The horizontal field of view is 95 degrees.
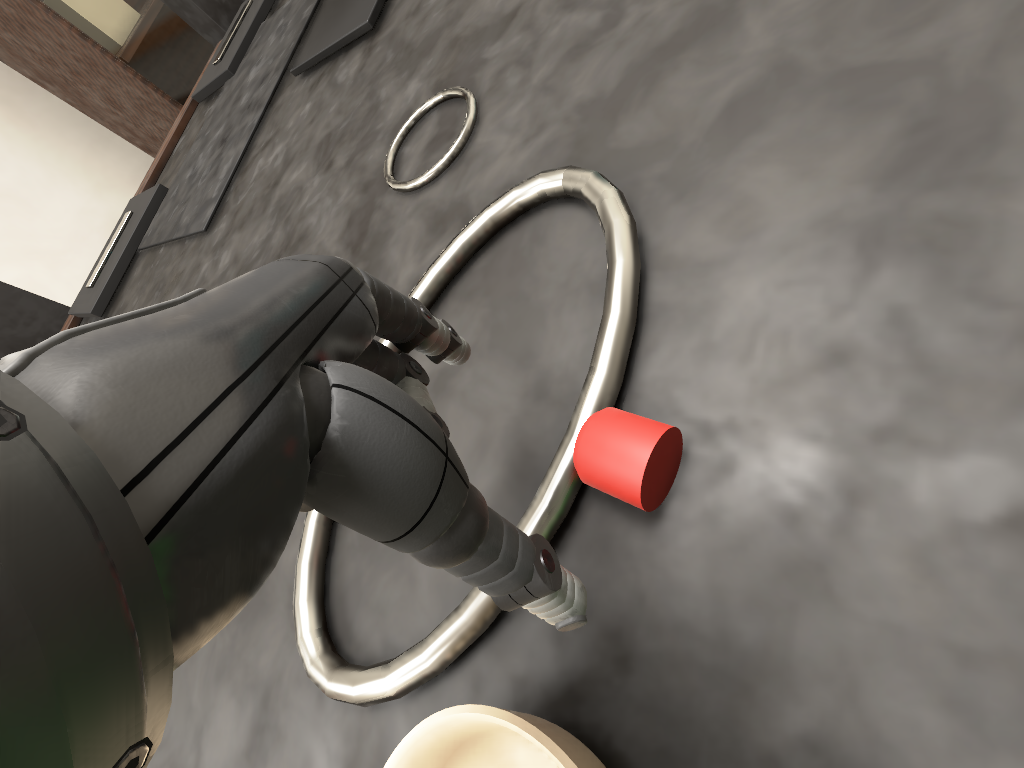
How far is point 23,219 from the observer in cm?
209.9

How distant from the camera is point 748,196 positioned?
0.204m

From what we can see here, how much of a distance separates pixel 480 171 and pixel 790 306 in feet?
0.750

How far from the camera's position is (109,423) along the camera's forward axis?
0.048 meters

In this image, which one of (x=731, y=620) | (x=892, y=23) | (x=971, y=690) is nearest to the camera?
(x=971, y=690)

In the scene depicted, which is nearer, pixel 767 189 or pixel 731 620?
pixel 731 620

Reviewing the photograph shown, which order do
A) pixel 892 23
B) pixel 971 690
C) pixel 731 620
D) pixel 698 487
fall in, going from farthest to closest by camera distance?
pixel 892 23
pixel 698 487
pixel 731 620
pixel 971 690

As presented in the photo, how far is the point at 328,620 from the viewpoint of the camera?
0.255 meters

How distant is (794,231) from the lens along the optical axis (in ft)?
0.614

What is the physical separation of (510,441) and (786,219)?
0.153 m

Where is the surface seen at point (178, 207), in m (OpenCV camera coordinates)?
(-0.536, -0.284, 0.748)

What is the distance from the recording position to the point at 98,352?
2.10 inches

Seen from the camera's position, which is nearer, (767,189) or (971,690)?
(971,690)

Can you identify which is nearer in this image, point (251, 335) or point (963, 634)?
point (251, 335)

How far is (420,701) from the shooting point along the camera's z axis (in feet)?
0.678

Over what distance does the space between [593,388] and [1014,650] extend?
0.452ft

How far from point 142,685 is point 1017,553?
0.187 metres

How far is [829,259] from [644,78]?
16.3 centimetres

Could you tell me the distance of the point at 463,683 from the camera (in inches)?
7.80

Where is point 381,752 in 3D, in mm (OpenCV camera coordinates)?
(-58, 165, 208)

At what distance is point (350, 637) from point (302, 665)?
0.039 m

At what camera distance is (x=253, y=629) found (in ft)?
0.944

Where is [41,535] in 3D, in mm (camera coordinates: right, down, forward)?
(-35, 11, 34)
